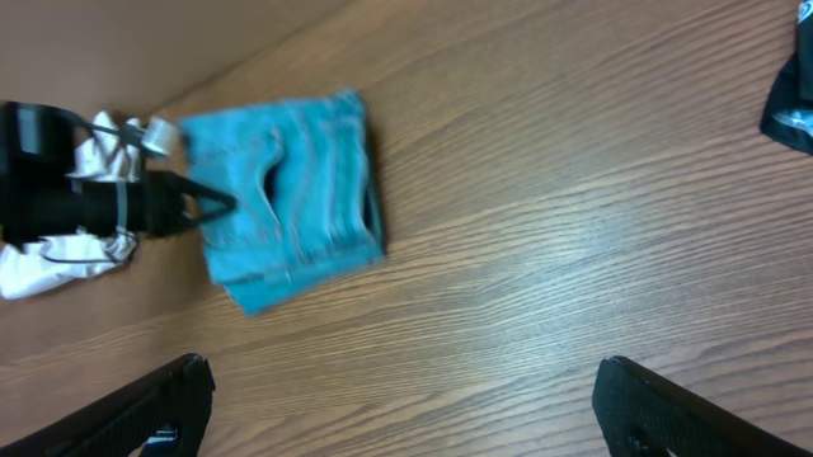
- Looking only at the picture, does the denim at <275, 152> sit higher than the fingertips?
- Yes.
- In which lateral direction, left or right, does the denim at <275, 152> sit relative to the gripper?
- Left.
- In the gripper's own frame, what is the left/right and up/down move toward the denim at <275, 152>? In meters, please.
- Left by 0.147 m; down by 0.046 m.
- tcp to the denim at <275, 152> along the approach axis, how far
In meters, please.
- 0.384 m.
